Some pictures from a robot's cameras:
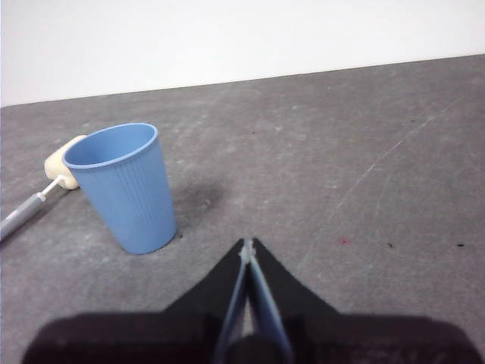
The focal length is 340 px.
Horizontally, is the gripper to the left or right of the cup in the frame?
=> right
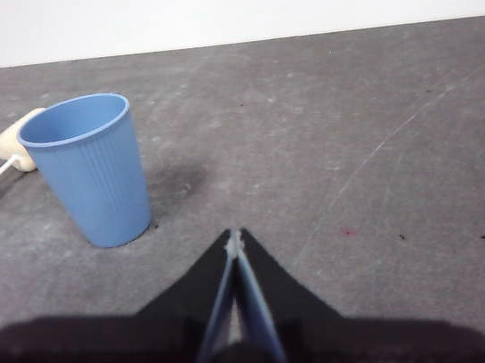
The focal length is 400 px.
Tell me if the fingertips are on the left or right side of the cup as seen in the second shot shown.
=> right
